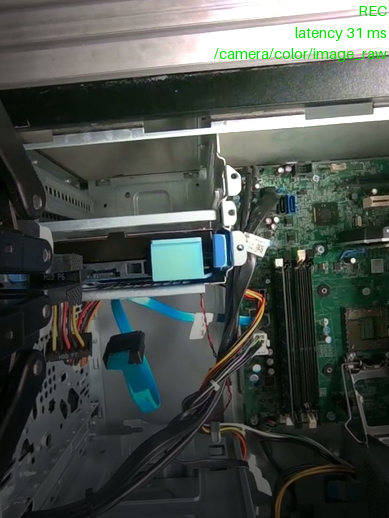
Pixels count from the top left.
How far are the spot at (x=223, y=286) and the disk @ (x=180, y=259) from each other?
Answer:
99mm
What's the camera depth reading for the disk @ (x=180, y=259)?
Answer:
162mm
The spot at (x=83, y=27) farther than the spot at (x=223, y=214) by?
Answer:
162mm
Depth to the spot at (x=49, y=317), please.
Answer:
117mm
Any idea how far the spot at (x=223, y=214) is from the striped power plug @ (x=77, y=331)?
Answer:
102mm
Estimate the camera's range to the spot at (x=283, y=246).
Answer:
299mm
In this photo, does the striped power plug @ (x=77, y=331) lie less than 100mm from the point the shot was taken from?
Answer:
no
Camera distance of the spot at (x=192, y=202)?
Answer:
315mm
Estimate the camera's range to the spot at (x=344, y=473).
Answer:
306mm
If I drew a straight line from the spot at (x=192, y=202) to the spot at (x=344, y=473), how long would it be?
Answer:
301mm
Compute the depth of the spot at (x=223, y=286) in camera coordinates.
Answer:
254mm
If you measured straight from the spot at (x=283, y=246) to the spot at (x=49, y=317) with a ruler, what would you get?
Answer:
231mm
